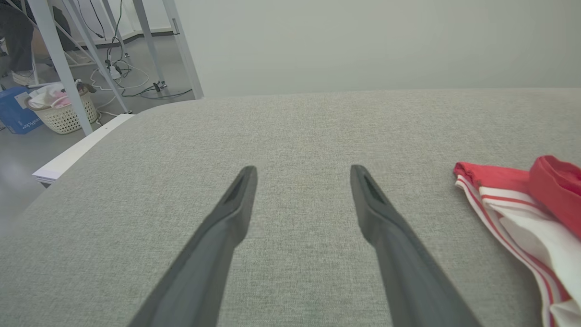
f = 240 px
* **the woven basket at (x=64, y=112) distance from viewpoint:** 40.9 inches
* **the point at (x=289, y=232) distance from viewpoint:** 7.7 inches
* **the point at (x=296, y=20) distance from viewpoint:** 21.2 inches
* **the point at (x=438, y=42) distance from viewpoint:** 21.2 inches
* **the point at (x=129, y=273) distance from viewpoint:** 7.2 inches
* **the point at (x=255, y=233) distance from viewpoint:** 7.8 inches
